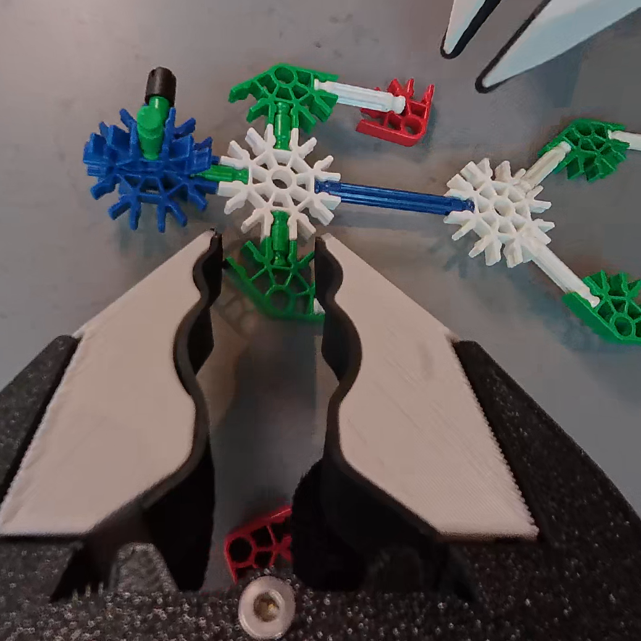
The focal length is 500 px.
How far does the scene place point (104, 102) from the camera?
0.158m

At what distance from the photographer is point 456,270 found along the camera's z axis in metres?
0.179

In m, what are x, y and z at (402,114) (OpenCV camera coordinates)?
(0.028, -0.075, 0.177)

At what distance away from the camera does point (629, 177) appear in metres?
0.201

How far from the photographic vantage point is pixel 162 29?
166 millimetres

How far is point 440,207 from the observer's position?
0.538 feet

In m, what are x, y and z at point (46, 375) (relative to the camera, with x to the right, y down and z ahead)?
(-0.048, 0.009, 0.083)

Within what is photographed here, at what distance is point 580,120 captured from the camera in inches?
7.41

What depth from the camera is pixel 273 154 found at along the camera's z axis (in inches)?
5.85

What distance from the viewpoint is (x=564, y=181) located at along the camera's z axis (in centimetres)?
19.4

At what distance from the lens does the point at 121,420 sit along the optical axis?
0.252 feet
